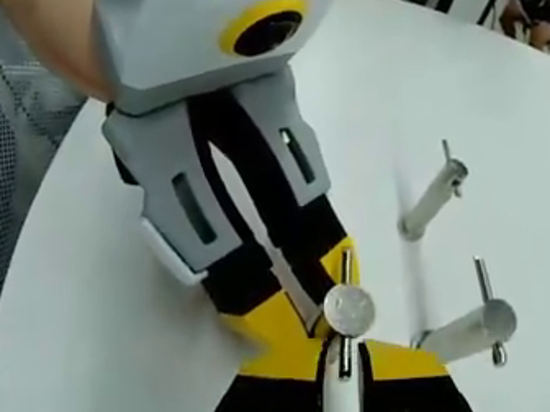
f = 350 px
depth from camera for the thin cotter pin near (346,288)
A) 0.185m B) 0.117m
B) 0.117m
distance from camera to the surface at (277,268)?
A) 0.348m B) 0.102m C) 0.189m D) 0.641m
C) 0.189m
How far does the thin cotter pin near (346,288) sit from the surface at (300,188)?
A) 0.030m B) 0.074m C) 0.117m D) 0.047m
D) 0.047m
By how much does the camera's distance to the surface at (254,221) exceed its distance to the surface at (418,327)?
A) 0.007m B) 0.030m C) 0.014m
B) 0.030m
Tell me how far into the scene the surface at (473,370) sits, measured from the camera.
A) 0.316m B) 0.160m
B) 0.160m
How far is the surface at (490,216) from me, looking through this camera?
A) 0.119m B) 0.419m C) 0.223m D) 0.787m
C) 0.223m
